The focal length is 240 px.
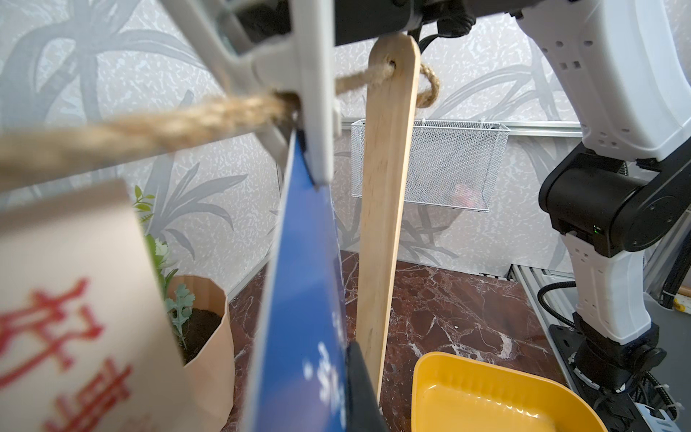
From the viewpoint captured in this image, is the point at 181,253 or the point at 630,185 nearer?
the point at 630,185

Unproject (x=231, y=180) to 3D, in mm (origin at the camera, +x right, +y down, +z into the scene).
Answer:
(-292, -86, 622)

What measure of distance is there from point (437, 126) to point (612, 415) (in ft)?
1.928

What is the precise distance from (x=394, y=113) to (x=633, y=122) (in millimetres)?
221

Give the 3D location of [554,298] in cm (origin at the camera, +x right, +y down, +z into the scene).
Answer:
(51.4, 18.9, 60.0)

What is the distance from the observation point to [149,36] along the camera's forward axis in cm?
40.7

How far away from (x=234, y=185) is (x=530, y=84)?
2.449 feet

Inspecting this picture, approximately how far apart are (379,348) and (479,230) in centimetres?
62.6

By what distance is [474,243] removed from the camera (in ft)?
2.425

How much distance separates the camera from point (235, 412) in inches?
15.45

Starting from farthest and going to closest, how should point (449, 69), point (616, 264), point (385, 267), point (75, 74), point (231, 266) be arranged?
point (231, 266) → point (449, 69) → point (75, 74) → point (616, 264) → point (385, 267)

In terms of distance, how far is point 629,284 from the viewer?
304mm

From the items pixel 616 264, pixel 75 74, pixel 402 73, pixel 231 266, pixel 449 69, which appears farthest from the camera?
pixel 231 266

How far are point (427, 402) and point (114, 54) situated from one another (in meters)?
0.707

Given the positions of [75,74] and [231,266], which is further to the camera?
[231,266]

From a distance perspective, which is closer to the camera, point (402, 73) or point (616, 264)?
point (402, 73)

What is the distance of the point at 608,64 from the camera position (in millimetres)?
178

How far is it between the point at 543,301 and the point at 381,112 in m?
0.593

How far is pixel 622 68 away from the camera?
18.1 centimetres

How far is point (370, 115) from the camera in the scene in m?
0.152

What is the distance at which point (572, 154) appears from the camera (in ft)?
0.935

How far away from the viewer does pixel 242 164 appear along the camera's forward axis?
2.142 ft

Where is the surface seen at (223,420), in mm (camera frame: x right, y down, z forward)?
(-185, 293, 371)
